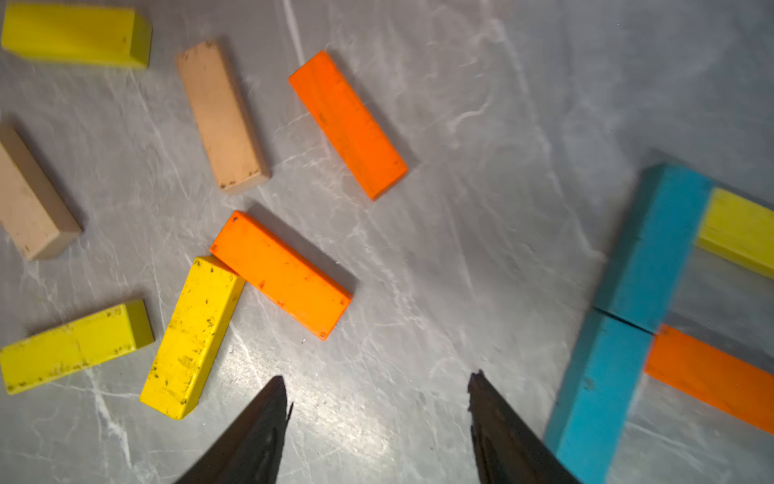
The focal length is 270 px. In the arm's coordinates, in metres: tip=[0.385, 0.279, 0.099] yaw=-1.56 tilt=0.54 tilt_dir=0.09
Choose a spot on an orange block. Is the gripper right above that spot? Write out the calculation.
Orange block: at (281, 274)
Where the gripper would land: (386, 330)
Gap right in the image ≈ -0.064 m
Gap up in the image ≈ 0.034 m
Image right, in the arm's axes = (cos(yaw), sin(yaw)) = (cos(-1.56), sin(-1.56)) = (0.011, -1.000)
Image up, in the arm's axes = (-sin(yaw), cos(yaw)) = (1.000, 0.011)
Move = gap right * image right + gap up * image up = -0.064 * (0.011, -1.000) + 0.034 * (1.000, 0.011) = (0.033, 0.064) m
Goal = tip + move = (0.385, 0.279) + (0.033, 0.064) = (0.418, 0.343) m
Distance to move = sqrt(0.033^2 + 0.064^2) = 0.072 m
Lined up (within 0.02 m)? 0.072 >= 0.02, so no
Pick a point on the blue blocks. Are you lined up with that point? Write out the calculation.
Blue blocks: at (653, 247)
Where the gripper would land: (386, 330)
Gap right in the image ≈ 0.154 m
Gap up in the image ≈ 0.050 m
Image right, in the arm's axes = (cos(yaw), sin(yaw)) = (cos(-1.56), sin(-1.56)) = (0.011, -1.000)
Image up, in the arm's axes = (-sin(yaw), cos(yaw)) = (1.000, 0.011)
Move = gap right * image right + gap up * image up = 0.154 * (0.011, -1.000) + 0.050 * (1.000, 0.011) = (0.052, -0.153) m
Goal = tip + move = (0.385, 0.279) + (0.052, -0.153) = (0.437, 0.126) m
Distance to move = sqrt(0.052^2 + (-0.153)^2) = 0.162 m
Lined up (within 0.02 m)? 0.162 >= 0.02, so no
